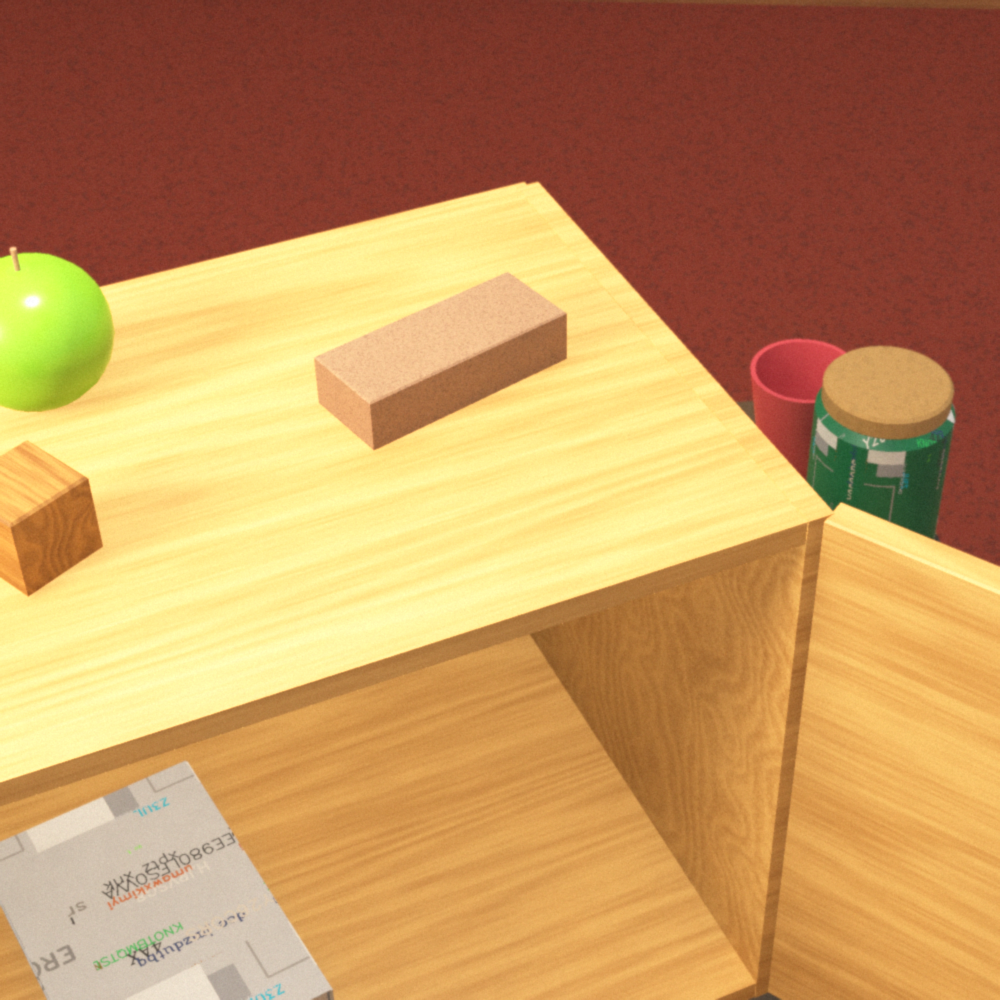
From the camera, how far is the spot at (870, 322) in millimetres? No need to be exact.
The photo places the spot at (870, 322) at a depth of 2707 mm.

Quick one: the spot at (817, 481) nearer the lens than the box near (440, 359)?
no

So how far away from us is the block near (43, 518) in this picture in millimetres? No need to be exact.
The block near (43, 518) appears at a camera distance of 690 mm.

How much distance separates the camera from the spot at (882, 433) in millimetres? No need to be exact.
Measured from the camera, the spot at (882, 433) is 1078 mm away.

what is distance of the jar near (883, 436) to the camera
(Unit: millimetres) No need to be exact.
Judging by eye, the jar near (883, 436) is 1079 mm from the camera.

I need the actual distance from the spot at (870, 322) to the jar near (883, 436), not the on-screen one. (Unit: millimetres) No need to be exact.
The distance separating the spot at (870, 322) and the jar near (883, 436) is roughly 1674 mm.

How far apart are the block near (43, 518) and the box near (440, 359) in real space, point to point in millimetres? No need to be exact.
From the block near (43, 518) to the box near (440, 359) it is 178 mm.

